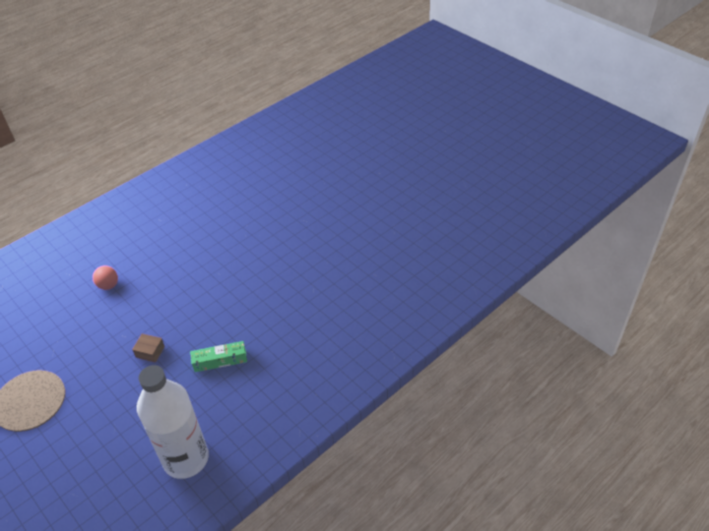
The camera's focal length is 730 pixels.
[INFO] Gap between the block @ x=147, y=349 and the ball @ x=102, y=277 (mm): 126
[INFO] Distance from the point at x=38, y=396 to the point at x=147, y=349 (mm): 167
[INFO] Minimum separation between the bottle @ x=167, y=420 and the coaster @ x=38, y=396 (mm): 180
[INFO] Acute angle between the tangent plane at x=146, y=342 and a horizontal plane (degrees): 0
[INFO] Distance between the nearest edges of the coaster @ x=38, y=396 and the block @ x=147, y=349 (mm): 108
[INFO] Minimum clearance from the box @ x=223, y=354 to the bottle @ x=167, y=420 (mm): 108
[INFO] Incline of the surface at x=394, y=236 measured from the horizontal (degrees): 0
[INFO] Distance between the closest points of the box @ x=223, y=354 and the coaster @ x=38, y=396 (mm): 190
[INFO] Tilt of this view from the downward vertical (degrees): 43
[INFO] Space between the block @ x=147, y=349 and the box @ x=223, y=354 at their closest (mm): 54
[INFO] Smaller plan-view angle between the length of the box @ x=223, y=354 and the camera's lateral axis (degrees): 13
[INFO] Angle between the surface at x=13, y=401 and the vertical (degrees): 90
